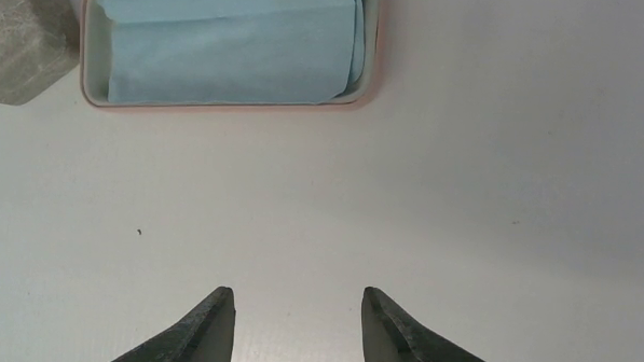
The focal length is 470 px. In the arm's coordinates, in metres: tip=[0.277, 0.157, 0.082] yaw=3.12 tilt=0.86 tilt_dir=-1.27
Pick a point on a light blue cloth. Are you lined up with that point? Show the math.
Light blue cloth: pixel (217, 43)
Going straight down, the gripper lands at: (354, 264)
Error right in the image ≈ -0.070 m
Error up in the image ≈ 0.110 m
Image right, in the arm's axes = (cos(yaw), sin(yaw)) = (cos(3.12), sin(3.12)) = (-1.000, 0.022)
Image up, in the arm's axes = (-sin(yaw), cos(yaw)) = (-0.022, -1.000)
Move = error right · image right + error up · image up = -0.070 · (-1.000, 0.022) + 0.110 · (-0.022, -1.000) = (0.068, -0.112) m
New position = tip + move = (0.277, 0.157) + (0.068, -0.112) = (0.345, 0.045) m
Distance to move = √(0.068² + (-0.112)²) = 0.131 m
Lined up (within 0.02 m)? 0.131 ≥ 0.02, so no
